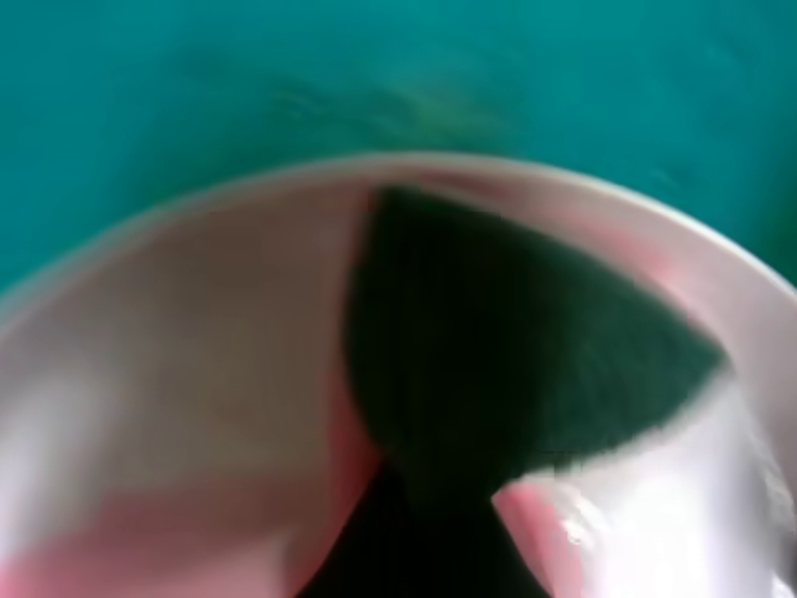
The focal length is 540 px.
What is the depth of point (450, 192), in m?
0.098
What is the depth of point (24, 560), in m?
0.100
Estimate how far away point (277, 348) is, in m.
0.098
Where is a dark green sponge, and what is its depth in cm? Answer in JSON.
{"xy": [523, 358], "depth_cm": 10.2}
